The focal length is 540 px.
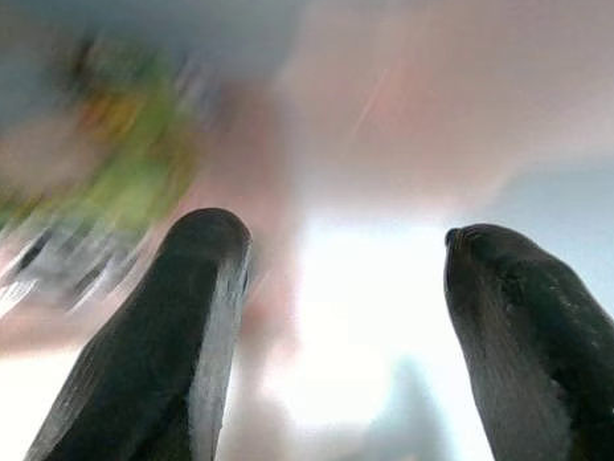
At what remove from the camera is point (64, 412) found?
60mm

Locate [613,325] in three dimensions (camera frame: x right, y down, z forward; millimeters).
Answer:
(38, 12, 68)

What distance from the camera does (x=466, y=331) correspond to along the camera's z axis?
93mm

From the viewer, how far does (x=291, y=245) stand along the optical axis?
17.6 cm

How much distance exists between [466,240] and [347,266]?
0.09 metres

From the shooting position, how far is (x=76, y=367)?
0.211 feet

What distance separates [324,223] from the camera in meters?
0.19

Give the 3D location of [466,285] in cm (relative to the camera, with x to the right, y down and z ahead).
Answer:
(2.7, 0.9, 9.1)

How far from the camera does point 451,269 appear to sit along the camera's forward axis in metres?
0.10

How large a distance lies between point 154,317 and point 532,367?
4.7 centimetres

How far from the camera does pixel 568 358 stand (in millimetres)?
64

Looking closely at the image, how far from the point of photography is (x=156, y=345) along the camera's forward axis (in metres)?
0.06

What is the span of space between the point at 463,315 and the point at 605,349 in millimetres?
31

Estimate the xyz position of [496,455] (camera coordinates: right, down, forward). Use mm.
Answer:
(28, 33, 82)

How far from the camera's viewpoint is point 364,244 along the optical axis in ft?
0.60
